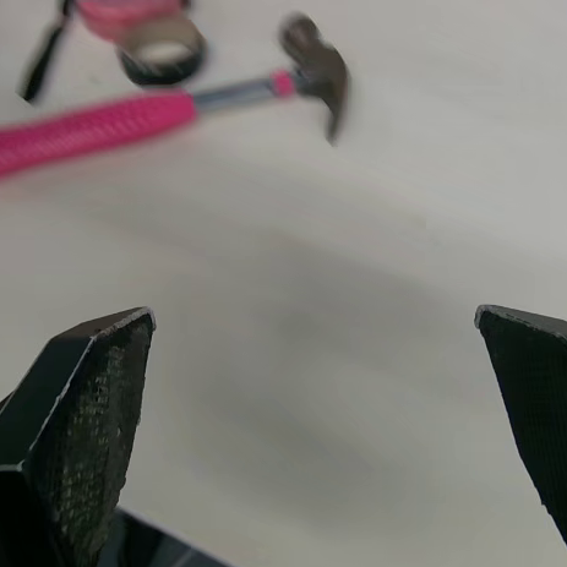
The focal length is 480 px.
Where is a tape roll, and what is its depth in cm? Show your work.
Location: (145, 70)
Edges: (125, 70), (200, 33)
Apparent size = sqrt((200 - 125)**2 + (70 - 33)**2) = 84 px
Actual size ~ 4.3 cm
Distance from the camera = focal length * actual size / apparent size = 480 * 4.3 / 84 = 24.6 cm
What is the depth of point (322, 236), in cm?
19.1
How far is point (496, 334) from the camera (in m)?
0.10
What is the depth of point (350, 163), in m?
0.21
